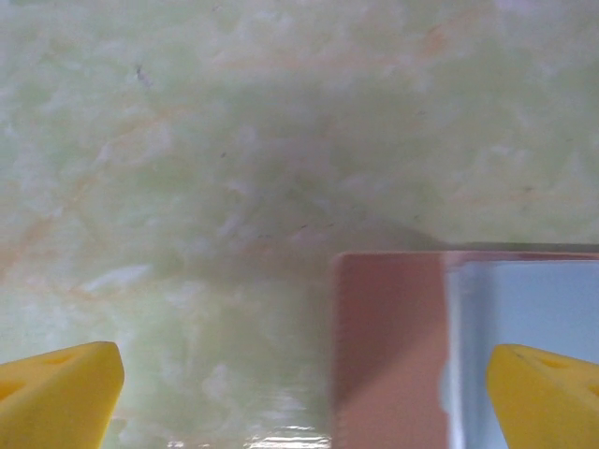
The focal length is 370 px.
The direct distance between the surface at (145,131) and the surface at (541,113) works out to 17.9 centimeters.
In camera coordinates, the surface at (23,78) has a depth of 16.1 centimeters.
The distance between the lens and the surface at (94,87) is 16.1 centimeters.
From the lens, the surface at (364,264) is about 16.2 centimeters away.
The Euclidean distance from the surface at (78,297) to the surface at (355,428) measures 13.3 centimeters.
The Euclidean distance from the surface at (23,78) to the surface at (364,264) measures 17.1 centimeters.
